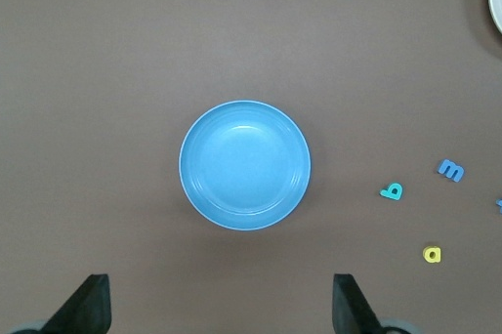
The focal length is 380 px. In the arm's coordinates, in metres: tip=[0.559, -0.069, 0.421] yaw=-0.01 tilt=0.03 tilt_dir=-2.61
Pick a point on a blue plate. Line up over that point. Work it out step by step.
Blue plate: at (244, 164)
Going straight down, the gripper lands at: (247, 151)
Gap right in the picture ≈ -0.005 m
Gap up in the picture ≈ -0.020 m
Picture right, in the arm's axes = (cos(yaw), sin(yaw)) = (cos(-0.01), sin(-0.01)) = (1.000, -0.010)
Picture up, in the arm's axes = (-sin(yaw), cos(yaw)) = (0.010, 1.000)
Move = gap right * picture right + gap up * picture up = -0.005 * (1.000, -0.010) + (-0.020) * (0.010, 1.000) = (-0.005, -0.020) m
Target = tip + move = (0.559, -0.069) + (-0.005, -0.020) = (0.554, -0.089) m
Distance to move = sqrt((-0.005)^2 + (-0.020)^2) = 0.021 m
Already lined up (within 0.02 m)? 0.021 >= 0.02, so no
